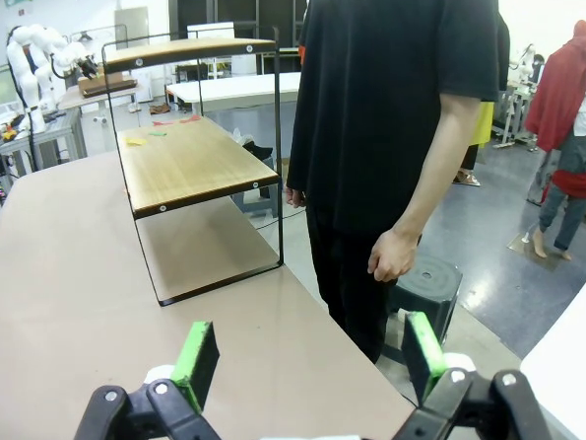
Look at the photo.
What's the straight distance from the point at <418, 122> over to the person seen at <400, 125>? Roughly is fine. 3 cm.
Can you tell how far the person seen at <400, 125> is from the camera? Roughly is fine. 58 cm.
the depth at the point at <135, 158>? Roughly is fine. 56 cm.
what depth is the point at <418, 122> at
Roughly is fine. 57 cm.
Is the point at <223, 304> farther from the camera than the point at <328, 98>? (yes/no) No.
